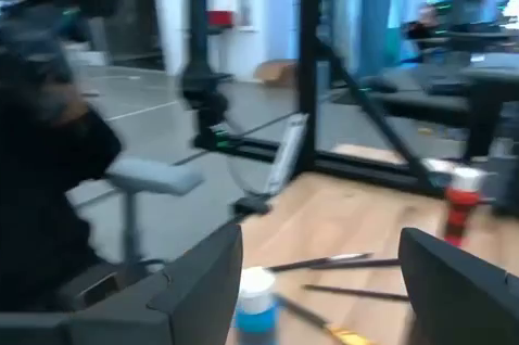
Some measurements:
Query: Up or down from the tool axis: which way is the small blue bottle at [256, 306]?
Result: It's down in the gripper's frame.
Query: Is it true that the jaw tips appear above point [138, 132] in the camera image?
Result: No.
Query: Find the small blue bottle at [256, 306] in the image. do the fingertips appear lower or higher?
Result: The fingertips are higher in the image.
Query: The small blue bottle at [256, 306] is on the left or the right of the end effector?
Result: Hmm, left.
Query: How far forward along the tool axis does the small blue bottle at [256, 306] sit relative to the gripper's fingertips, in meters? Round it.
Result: 0.11 meters more.
